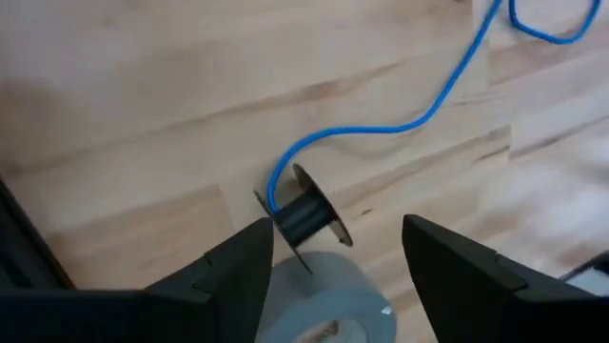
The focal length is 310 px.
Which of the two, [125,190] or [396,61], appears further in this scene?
[396,61]

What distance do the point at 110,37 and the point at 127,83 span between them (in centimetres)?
2.6

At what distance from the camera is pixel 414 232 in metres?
0.09

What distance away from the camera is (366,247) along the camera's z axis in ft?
0.97

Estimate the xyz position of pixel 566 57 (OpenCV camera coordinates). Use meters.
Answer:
(0.263, -0.118, 0.308)

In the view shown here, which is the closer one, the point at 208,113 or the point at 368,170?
the point at 208,113

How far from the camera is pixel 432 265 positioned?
0.08m

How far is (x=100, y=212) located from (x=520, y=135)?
386 millimetres

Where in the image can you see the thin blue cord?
[381, 129]

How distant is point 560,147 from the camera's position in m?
0.35

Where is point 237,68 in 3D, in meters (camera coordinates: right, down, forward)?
(-0.046, -0.070, 0.203)

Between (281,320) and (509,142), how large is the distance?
28.6cm

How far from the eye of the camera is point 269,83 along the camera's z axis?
0.701 feet

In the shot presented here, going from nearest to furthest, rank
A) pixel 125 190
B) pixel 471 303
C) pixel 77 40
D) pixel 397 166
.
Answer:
1. pixel 471 303
2. pixel 77 40
3. pixel 125 190
4. pixel 397 166

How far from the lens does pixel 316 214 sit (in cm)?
21.0

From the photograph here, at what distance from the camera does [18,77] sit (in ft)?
0.54

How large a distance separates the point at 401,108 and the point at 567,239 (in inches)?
14.15

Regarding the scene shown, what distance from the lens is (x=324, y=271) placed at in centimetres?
24.7
